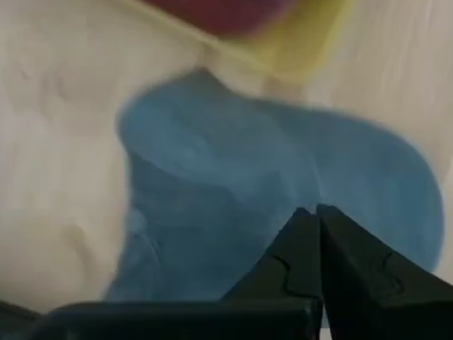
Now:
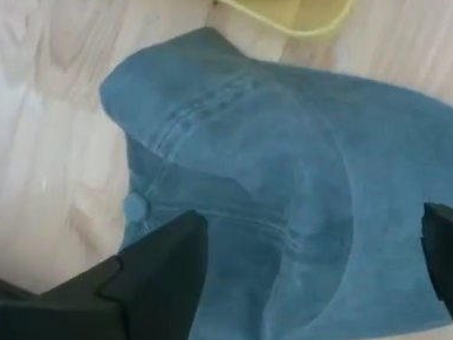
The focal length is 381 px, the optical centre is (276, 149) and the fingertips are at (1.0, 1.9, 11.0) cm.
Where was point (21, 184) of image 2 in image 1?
[21, 204]
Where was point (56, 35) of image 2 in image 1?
[62, 71]
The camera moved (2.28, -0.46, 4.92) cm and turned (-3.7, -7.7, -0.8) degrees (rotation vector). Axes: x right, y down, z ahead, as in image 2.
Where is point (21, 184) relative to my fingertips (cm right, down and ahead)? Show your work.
Same point in image 1: (21, 204)
Lens distortion: small
With the camera's turn undone = (21, 204) rotated by (3.7, 7.7, 0.8) degrees = (90, 173)
Parallax in x = 90 − 21 = 69 px
Pixels from centre = 90 − 276 = -186 px
Depth = (focal length × move right − pixels from centre × move ahead) / parallax = (381 × 2.28 − (-186) × 4.92) / 69 = (868.68 − (-915.12)) / 69 = 1783.8 / 69 = 25.9 cm
Right of the camera ≈ -17.6 cm
Down from the camera ≈ 2.4 cm
From the fingertips = (right, down, depth) − fingertips = (-17.6, 2.4, 25.9) − (1.0, 1.9, 11.0) = (-18.6, 0.5, 14.9) cm
Is that point where the fingertips would close? no
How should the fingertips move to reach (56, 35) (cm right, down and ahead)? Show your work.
Same point in image 1: (62, 71)
Lens distortion: small
With the camera's turn undone = (62, 71) rotated by (3.7, 7.7, 0.8) degrees = (124, 48)
Parallax in x = 124 − 56 = 68 px
Pixels from centre = 124 − 276 = -152 px
Depth = (focal length × move right − pixels from centre × move ahead) / parallax = (381 × 2.28 − (-152) × 4.92) / 68 = (868.68 − (-747.84)) / 68 = 1616.52 / 68 = 23.8 cm
Right of the camera ≈ -13.9 cm
Down from the camera ≈ -7.2 cm
From the fingertips = (right, down, depth) − fingertips = (-13.9, -7.2, 23.8) − (1.0, 1.9, 11.0) = (-14.9, -9.1, 12.8) cm
Is that point where the fingertips would close? no
